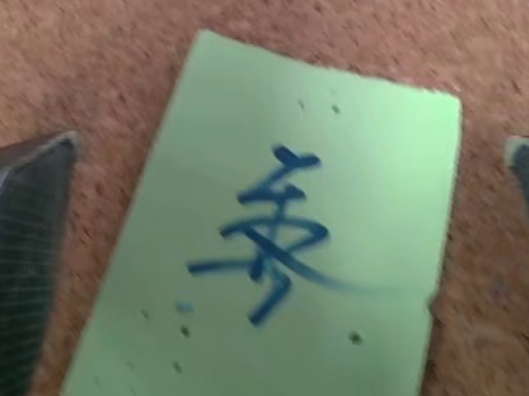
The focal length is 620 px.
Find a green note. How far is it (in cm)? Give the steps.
Pixel: (255, 338)
Edge pixels: (124, 226), (427, 305)
Size in pixels = √((427 − 124)² + (305 − 226)²) = 313 px
Physical size ≈ 5.1 cm
Distance = focal length × physical size ÷ size in pixels = 620 × 5.1 ÷ 313 = 10.1 cm
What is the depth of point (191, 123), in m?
0.12
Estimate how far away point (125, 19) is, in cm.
13.1
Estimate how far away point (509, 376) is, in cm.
9.3
